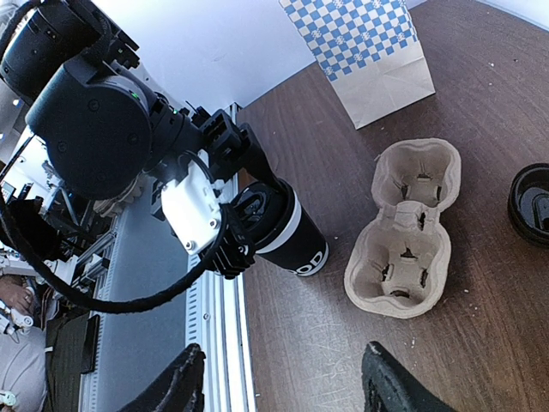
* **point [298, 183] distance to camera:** 18.9 inches
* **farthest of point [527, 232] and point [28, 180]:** Point [28, 180]
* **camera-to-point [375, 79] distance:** 15.4 inches
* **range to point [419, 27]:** 20.7 inches
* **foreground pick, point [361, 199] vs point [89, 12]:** Point [89, 12]
